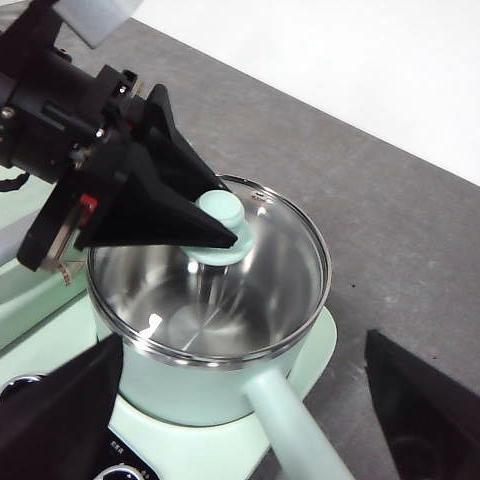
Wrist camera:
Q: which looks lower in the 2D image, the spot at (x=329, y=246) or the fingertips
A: the fingertips
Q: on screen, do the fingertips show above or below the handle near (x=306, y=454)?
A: above
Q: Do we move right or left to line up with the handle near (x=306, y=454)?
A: right
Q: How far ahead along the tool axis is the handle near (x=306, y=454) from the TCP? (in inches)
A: about 3.1 inches
